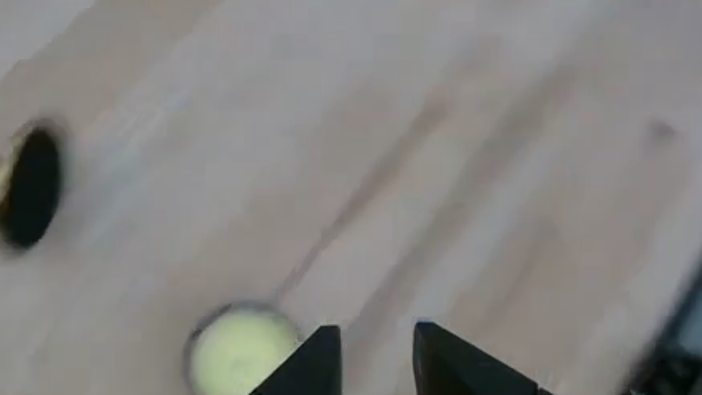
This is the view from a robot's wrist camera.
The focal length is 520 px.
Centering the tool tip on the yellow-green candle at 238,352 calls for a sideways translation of 2.2 inches to the left.
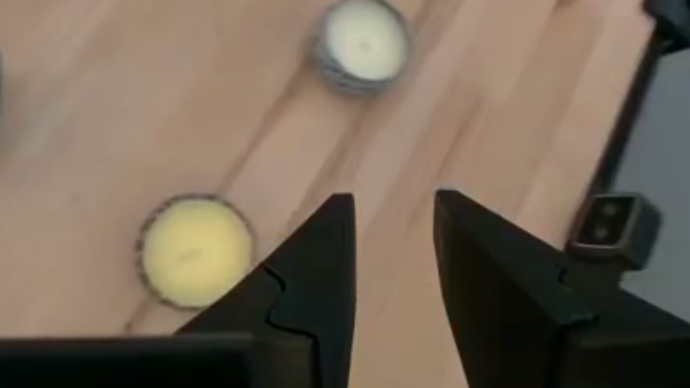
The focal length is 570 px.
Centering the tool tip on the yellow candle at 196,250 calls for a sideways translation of 3.4 inches to the left.
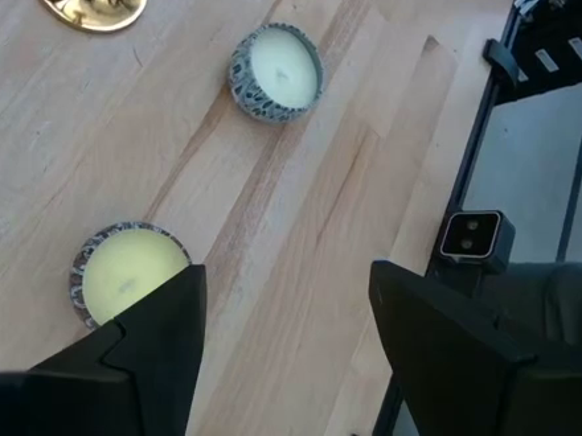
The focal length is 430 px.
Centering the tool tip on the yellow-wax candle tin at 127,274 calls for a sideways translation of 2.8 inches to the left.
